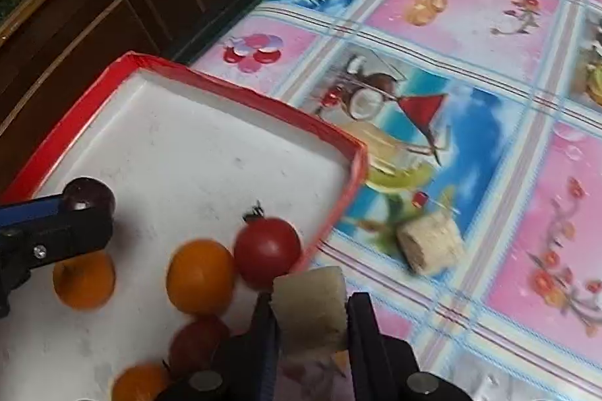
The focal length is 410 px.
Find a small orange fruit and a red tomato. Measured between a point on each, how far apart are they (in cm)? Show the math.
Small orange fruit: at (199, 280), depth ≈ 16.5 cm
Red tomato: at (195, 342), depth ≈ 15.8 cm
Gap across the image ≈ 2.5 cm
Depth gap = 16.5 - 15.8 = 0.7 cm
Total distance = √(gap across the image² + depth gap²) = √(2.5² + 0.7²) = 2.6 cm
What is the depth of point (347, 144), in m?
0.193
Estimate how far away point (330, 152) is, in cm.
21.0
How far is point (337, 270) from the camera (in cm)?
12.0
